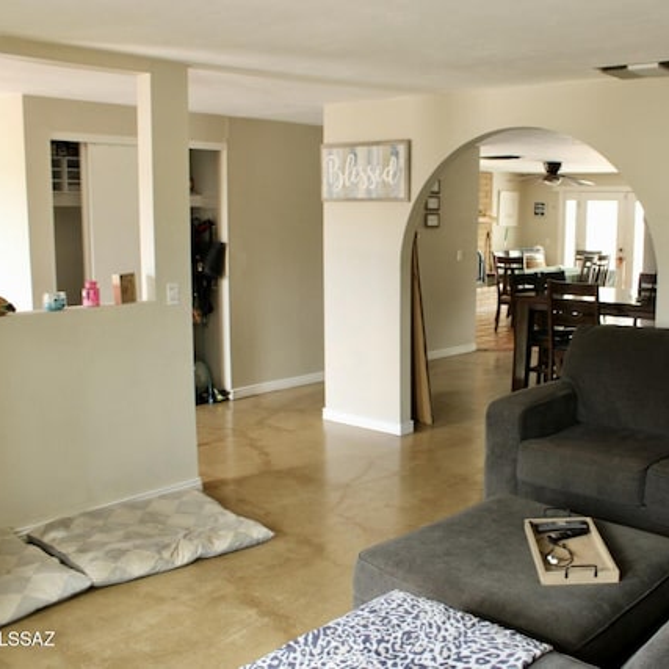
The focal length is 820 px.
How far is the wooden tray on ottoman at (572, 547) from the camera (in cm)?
260.0
